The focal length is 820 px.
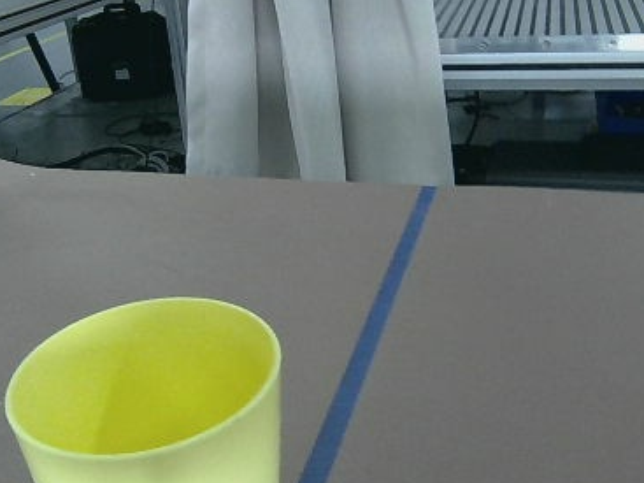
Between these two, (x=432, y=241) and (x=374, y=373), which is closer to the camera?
(x=374, y=373)

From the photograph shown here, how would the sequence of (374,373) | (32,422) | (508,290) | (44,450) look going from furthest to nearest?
(508,290)
(374,373)
(32,422)
(44,450)

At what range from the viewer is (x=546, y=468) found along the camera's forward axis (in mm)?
336

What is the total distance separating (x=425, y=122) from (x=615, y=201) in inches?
11.84

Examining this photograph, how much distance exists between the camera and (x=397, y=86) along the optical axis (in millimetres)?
824

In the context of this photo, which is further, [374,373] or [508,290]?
[508,290]

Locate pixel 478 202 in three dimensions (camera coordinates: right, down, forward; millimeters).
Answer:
(109, -27, 577)

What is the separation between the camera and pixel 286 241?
1.767 feet

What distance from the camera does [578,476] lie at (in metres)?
0.332

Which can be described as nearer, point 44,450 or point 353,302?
point 44,450

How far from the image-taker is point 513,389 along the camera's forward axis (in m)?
0.383

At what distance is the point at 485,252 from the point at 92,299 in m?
0.240

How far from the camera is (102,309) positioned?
1.584 feet

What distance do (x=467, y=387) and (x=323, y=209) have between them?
0.742 feet

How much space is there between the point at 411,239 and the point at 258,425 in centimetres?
30.3

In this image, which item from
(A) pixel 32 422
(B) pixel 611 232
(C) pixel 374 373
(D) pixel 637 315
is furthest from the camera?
(B) pixel 611 232

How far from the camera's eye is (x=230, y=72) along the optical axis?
829mm

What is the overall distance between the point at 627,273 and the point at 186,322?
295 millimetres

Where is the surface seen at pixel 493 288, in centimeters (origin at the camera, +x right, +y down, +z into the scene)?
(9.6, 2.6, 46.3)

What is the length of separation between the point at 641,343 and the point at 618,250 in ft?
0.323

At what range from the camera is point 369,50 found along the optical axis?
2.681 feet

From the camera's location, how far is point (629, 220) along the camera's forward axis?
1.747ft

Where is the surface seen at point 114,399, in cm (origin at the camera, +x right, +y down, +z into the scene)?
(-6.9, 5.3, 27.4)
